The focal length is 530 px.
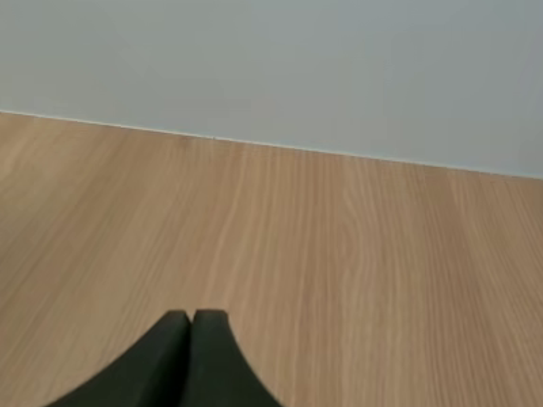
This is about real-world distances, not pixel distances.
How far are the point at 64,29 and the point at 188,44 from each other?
0.097 m

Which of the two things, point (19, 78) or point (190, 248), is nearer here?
point (190, 248)

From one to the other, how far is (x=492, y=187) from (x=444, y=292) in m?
0.133

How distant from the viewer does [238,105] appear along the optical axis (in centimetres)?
41.6

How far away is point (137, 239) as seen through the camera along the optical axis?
1.080ft

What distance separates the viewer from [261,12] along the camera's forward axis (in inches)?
14.56

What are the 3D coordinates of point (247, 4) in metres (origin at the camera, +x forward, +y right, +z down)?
(0.368, -0.017, -0.141)

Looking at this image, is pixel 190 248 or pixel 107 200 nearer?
pixel 190 248

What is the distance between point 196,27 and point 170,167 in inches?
4.15

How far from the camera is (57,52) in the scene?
40.6 centimetres

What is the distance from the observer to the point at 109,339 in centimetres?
26.7

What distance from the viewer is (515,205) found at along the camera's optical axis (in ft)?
1.290

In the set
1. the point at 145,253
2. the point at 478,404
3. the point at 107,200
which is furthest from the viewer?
the point at 107,200

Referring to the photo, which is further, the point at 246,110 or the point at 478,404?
the point at 246,110

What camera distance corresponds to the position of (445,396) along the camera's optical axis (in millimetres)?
258

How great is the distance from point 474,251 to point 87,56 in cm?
31.9

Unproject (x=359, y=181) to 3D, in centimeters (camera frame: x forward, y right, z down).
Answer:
(40.1, 6.6, -1.7)

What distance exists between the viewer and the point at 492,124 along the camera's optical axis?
15.80 inches

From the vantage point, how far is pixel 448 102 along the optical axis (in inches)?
15.55

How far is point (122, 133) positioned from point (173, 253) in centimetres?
15.2

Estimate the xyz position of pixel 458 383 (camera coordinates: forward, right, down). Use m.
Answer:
(0.265, 0.092, 0.089)

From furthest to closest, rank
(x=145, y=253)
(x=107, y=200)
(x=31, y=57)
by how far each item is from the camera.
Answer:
(x=31, y=57) > (x=107, y=200) > (x=145, y=253)

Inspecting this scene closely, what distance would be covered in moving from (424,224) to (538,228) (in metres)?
0.082
